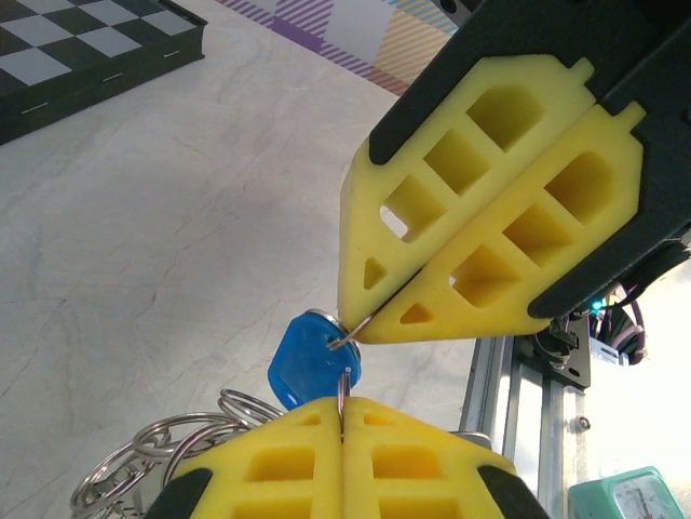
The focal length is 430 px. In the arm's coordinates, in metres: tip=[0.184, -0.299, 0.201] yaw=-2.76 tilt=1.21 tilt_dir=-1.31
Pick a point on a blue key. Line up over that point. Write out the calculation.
Blue key: at (306, 368)
Spot straight below the gripper: below the image
Offset right in the image ≈ -0.006 m
Offset up in the image ≈ 0.017 m
Image right, in the arm's axes = (cos(yaw), sin(yaw)) = (cos(-2.76), sin(-2.76)) = (-0.928, -0.372)
Image up, in the arm's axes = (-sin(yaw), cos(yaw)) = (0.372, -0.928)
Move = offset right · image right + offset up · image up = -0.006 · (-0.928, -0.372) + 0.017 · (0.372, -0.928) = (0.012, -0.014) m
Target = tip + move = (0.184, -0.299) + (0.012, -0.014) = (0.196, -0.313) m
Distance to move = √(0.012² + (-0.014)²) = 0.018 m
Already lined up (within 0.02 m)? 0.018 < 0.02, so yes
